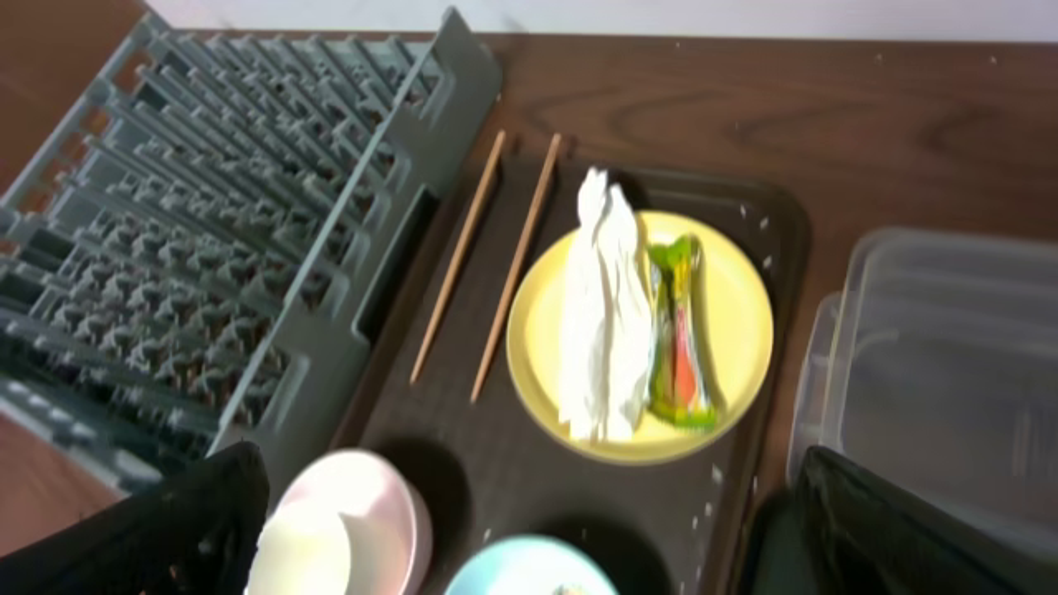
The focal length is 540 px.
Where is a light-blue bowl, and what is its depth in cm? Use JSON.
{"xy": [531, 564], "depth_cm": 33.0}
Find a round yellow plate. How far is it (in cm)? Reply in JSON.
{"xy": [733, 329], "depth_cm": 36.0}
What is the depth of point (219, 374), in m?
0.50
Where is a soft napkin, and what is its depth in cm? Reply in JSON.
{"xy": [604, 369], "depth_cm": 37.3}
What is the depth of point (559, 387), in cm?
39.0
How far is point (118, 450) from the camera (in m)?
0.43
